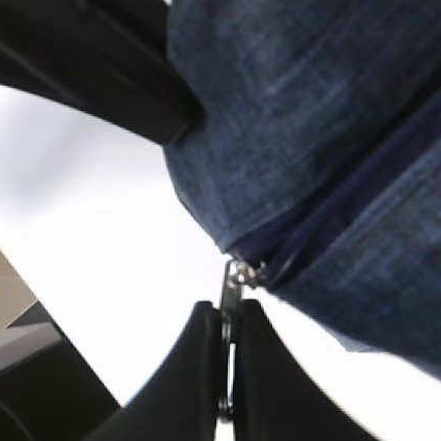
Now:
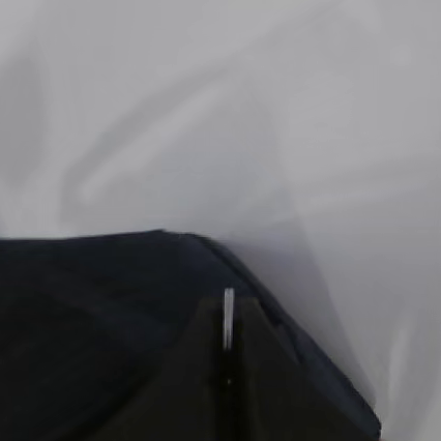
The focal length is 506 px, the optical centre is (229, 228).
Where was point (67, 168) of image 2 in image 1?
out of view
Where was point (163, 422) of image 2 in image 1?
on the gripper
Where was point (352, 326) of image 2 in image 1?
out of view
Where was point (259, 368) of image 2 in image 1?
on the gripper
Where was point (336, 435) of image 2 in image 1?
on the gripper
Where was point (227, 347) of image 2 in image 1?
on the gripper
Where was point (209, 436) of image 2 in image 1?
on the gripper
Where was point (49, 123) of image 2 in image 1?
out of view
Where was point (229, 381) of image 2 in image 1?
on the gripper
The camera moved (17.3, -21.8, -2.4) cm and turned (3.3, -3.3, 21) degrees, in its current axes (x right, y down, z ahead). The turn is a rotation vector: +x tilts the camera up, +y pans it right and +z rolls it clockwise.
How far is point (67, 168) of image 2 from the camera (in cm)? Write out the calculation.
In image 1: out of view, so can't triangulate
Estimated depth ≈ 32.5 cm
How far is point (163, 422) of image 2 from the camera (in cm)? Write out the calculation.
In image 1: it moves with the camera, so can't triangulate
Estimated depth ≈ 7.1 cm
